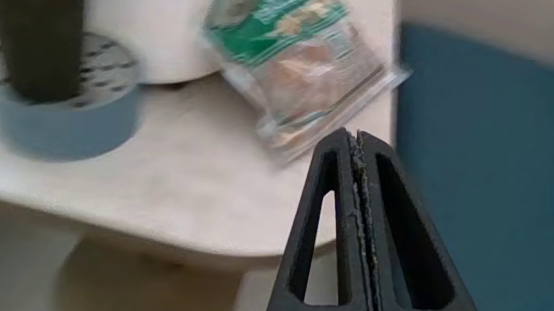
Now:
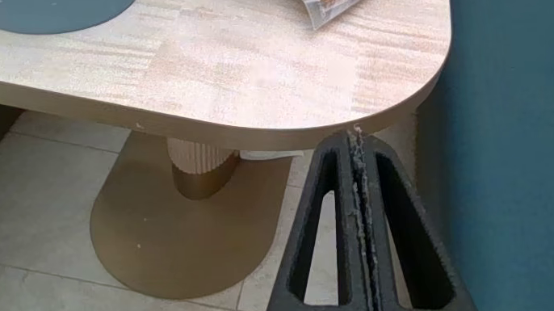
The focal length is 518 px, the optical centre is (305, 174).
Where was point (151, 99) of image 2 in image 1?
[142, 225]
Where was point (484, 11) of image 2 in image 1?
[434, 120]
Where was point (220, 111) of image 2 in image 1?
[196, 239]
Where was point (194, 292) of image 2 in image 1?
out of view
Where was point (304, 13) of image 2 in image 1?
[270, 153]
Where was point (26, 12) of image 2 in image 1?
[45, 146]
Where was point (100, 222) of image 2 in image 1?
[64, 291]
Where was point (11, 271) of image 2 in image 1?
out of view
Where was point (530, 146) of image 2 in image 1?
[466, 248]
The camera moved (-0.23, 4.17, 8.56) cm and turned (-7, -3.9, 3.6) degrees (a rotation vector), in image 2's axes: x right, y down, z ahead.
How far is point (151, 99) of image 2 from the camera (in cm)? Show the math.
In image 1: (142, 225)
Lens distortion: small
Corrected for the turn = (142, 225) rotated by (7, 3.9, -3.6) degrees = (182, 170)
Disparity in y = 170 − 99 = 71 px
Pixels from centre = 170 − 174 = -4 px
Depth = (focal length × move down − pixels from centre × move ahead) ÷ disparity = (518 × 4.17 − (-4) × 8.56) ÷ 71 = (2160.06 − (-34.24)) ÷ 71 = 2194.3 ÷ 71 = 30.9 cm
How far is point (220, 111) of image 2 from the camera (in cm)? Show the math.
In image 1: (196, 239)
Lens distortion: small
Corrected for the turn = (196, 239) rotated by (7, 3.9, -3.6) degrees = (235, 180)
Disparity in y = 180 − 111 = 69 px
Pixels from centre = 180 − 174 = 6 px
Depth = (focal length × move down − pixels from centre × move ahead) ÷ disparity = (518 × 4.17 − 6 × 8.56) ÷ 69 = (2160.06 − 51.36) ÷ 69 = 2108.7 ÷ 69 = 30.6 cm
